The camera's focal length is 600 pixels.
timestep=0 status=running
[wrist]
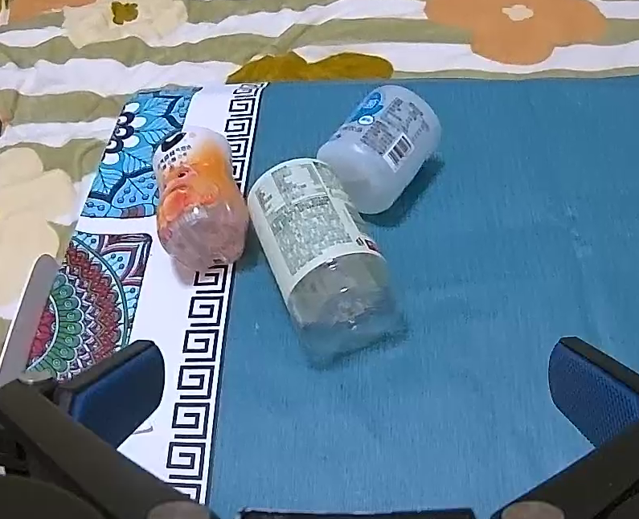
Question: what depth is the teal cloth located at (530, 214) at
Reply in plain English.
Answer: Maybe 396 mm.

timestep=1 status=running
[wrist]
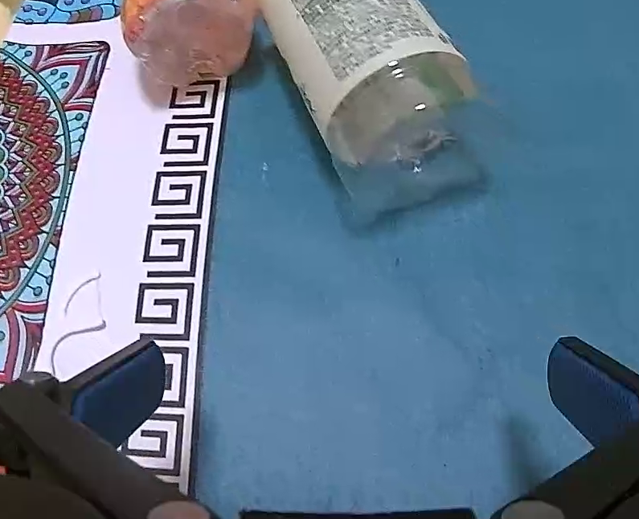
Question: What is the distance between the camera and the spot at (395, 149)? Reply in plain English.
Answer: It's about 220 mm away.

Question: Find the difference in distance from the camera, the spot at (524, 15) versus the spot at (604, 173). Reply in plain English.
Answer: Looks like 42 mm.

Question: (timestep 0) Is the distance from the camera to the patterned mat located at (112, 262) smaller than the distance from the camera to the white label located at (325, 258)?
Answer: no

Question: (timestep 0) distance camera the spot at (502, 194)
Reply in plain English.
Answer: That's 408 mm.

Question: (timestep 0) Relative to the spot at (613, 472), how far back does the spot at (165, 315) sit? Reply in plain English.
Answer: By about 310 mm.

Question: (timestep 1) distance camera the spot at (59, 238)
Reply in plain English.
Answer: Around 232 mm.

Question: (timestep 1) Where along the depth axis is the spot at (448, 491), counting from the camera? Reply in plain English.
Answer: Its depth is about 191 mm.

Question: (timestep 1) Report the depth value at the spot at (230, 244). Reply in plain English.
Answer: I'd estimate 231 mm.

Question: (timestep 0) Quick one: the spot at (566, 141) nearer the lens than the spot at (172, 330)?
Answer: no

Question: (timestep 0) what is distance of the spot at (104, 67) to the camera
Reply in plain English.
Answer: 863 mm or so.

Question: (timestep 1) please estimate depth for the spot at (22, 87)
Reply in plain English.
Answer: Looks like 263 mm.

